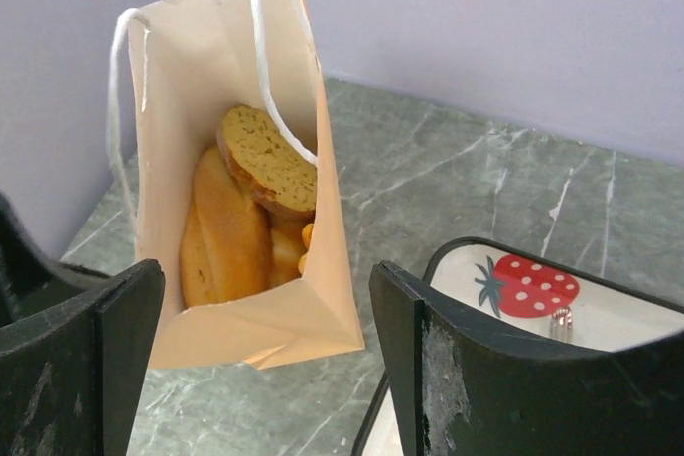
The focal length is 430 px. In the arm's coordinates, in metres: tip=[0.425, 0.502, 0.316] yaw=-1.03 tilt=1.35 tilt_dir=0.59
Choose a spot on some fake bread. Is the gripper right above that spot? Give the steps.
Fake bread: at (266, 165)
Going straight down, the gripper lands at: (350, 376)
Offset right in the picture ≈ -0.041 m
Offset up in the picture ≈ 0.143 m
Picture right, in the arm's axes = (cos(yaw), sin(yaw)) = (cos(-1.03), sin(-1.03)) = (0.515, -0.857)
Picture up, in the arm's axes = (-sin(yaw), cos(yaw)) = (0.857, 0.515)
Move = offset right * picture right + offset up * picture up = -0.041 * (0.515, -0.857) + 0.143 * (0.857, 0.515) = (0.101, 0.109) m
Target = tip + move = (0.425, 0.502) + (0.101, 0.109) = (0.526, 0.611) m
Distance to move = sqrt(0.101^2 + 0.109^2) = 0.149 m
Lined up (within 0.02 m)? 0.149 >= 0.02, so no
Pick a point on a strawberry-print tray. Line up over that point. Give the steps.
Strawberry-print tray: at (514, 286)
Going straight down, the gripper lands at: (350, 376)
Offset right in the picture ≈ 0.162 m
Offset up in the picture ≈ 0.075 m
Picture right, in the arm's axes = (cos(yaw), sin(yaw)) = (cos(-1.03), sin(-1.03)) = (0.515, -0.857)
Picture up, in the arm's axes = (-sin(yaw), cos(yaw)) = (0.857, 0.515)
Move = offset right * picture right + offset up * picture up = 0.162 * (0.515, -0.857) + 0.075 * (0.857, 0.515) = (0.148, -0.100) m
Target = tip + move = (0.425, 0.502) + (0.148, -0.100) = (0.573, 0.402) m
Distance to move = sqrt(0.148^2 + (-0.100)^2) = 0.179 m
Already lined up (within 0.02 m)? 0.179 >= 0.02, so no
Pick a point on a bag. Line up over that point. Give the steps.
Bag: at (202, 68)
Going straight down, the gripper lands at: (350, 376)
Offset right in the picture ≈ -0.082 m
Offset up in the picture ≈ 0.208 m
Picture right, in the arm's axes = (cos(yaw), sin(yaw)) = (cos(-1.03), sin(-1.03)) = (0.515, -0.857)
Picture up, in the arm's axes = (-sin(yaw), cos(yaw)) = (0.857, 0.515)
Move = offset right * picture right + offset up * picture up = -0.082 * (0.515, -0.857) + 0.208 * (0.857, 0.515) = (0.136, 0.177) m
Target = tip + move = (0.425, 0.502) + (0.136, 0.177) = (0.561, 0.679) m
Distance to move = sqrt(0.136^2 + 0.177^2) = 0.223 m
Already lined up (within 0.02 m)? 0.223 >= 0.02, so no
